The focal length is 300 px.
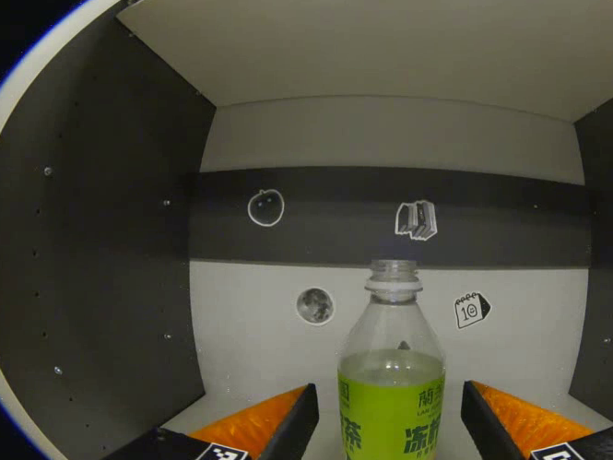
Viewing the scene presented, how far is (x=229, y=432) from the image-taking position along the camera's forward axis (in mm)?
97

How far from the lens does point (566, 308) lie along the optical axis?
223 millimetres

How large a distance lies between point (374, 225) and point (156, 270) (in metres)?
0.23

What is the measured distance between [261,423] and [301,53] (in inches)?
12.83

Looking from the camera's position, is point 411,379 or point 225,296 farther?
point 225,296

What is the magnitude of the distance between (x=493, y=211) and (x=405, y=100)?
0.18 meters

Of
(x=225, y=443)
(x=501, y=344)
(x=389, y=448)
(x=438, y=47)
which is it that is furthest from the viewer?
(x=501, y=344)

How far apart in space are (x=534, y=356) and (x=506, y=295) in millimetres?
96

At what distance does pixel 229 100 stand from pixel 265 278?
25.5 cm

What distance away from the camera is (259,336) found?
29.9cm

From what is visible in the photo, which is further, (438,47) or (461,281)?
(461,281)

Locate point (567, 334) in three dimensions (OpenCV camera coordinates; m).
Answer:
(0.291, 0.134, 0.217)

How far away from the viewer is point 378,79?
279 mm

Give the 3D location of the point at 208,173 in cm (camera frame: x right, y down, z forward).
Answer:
(-12.1, -7.7, 33.9)

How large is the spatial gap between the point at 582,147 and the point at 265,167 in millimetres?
389

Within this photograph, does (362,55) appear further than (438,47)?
Yes

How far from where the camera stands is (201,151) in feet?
1.13

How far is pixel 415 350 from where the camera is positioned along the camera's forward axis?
12.2cm

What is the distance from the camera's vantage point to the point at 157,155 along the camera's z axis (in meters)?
0.27

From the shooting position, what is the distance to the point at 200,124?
0.33m

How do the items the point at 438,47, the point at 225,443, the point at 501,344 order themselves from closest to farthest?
the point at 225,443 → the point at 438,47 → the point at 501,344

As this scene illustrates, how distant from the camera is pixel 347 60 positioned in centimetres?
25.1

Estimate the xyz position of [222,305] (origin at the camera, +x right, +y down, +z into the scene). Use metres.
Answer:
(-0.098, 0.091, 0.313)
